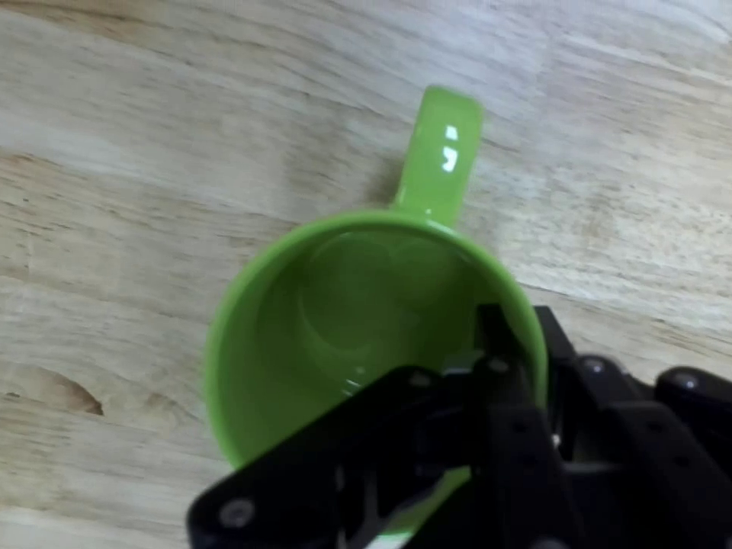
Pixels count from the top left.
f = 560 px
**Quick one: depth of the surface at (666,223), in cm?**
22.6 cm

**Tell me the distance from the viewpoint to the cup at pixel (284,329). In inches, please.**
7.9 in

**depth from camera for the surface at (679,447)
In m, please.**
0.088 m

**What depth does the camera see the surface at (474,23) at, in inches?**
8.5 in

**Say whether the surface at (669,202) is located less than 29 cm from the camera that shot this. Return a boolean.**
true

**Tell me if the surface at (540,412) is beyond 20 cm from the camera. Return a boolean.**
false

